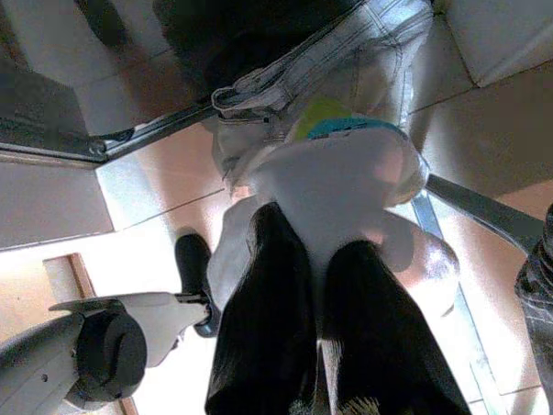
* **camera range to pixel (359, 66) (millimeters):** 511
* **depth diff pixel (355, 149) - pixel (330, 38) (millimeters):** -465
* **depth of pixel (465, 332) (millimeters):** 621
